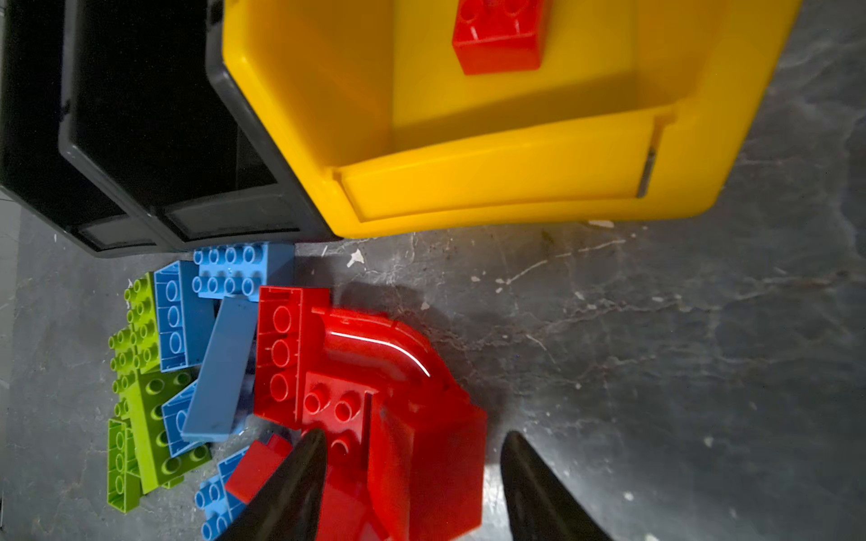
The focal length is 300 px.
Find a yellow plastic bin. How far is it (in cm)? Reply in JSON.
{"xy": [609, 136], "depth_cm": 7.4}
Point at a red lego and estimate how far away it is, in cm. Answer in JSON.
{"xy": [500, 29], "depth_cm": 10.9}
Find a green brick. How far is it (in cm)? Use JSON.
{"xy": [124, 483], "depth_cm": 24.0}
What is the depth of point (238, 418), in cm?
14.9
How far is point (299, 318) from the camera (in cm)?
15.3
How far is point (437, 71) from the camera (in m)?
0.138
